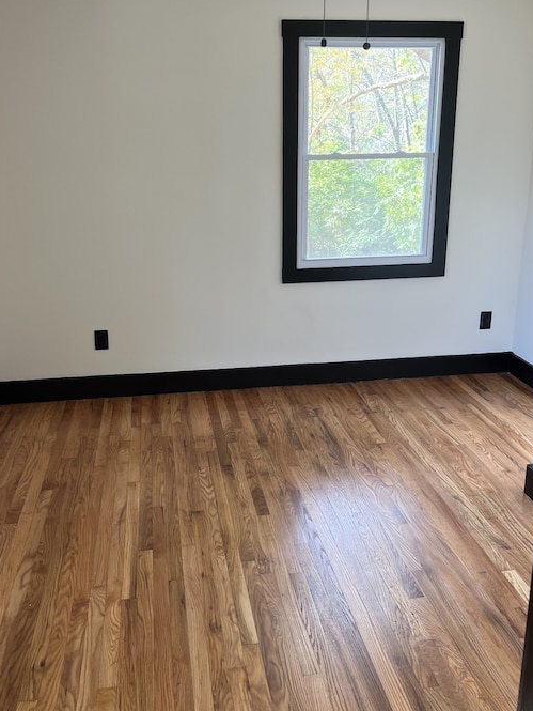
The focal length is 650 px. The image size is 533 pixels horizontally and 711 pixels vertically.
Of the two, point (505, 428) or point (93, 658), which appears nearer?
point (93, 658)

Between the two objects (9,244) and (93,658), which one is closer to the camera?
(93,658)

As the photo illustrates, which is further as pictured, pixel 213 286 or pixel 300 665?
pixel 213 286

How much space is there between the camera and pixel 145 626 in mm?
2143

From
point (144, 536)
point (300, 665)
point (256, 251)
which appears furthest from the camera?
point (256, 251)

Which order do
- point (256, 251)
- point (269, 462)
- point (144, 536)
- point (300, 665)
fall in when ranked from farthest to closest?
point (256, 251)
point (269, 462)
point (144, 536)
point (300, 665)

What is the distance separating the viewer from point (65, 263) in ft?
12.0

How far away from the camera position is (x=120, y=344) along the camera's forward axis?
152 inches

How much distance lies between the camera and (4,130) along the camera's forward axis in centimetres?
338

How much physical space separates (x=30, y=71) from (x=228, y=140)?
1.10 meters

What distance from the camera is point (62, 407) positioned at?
12.4 ft

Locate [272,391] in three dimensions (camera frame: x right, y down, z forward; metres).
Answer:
(0.04, 0.22, 4.04)

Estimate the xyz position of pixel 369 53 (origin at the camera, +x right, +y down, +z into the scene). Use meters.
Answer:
(0.59, -1.73, 3.65)

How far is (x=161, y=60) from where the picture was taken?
3415 mm

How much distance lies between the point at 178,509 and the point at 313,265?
5.84 ft

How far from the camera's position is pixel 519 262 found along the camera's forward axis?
4.11 m

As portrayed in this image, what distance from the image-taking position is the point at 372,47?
3632 millimetres

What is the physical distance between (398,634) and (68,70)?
3.07 metres

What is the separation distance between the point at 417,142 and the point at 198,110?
1.32 m

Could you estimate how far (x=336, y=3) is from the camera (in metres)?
3.50

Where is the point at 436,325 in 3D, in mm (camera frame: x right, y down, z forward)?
(1092, -195, 4181)

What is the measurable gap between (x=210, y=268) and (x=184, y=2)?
1433mm

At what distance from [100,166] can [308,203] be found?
1209mm
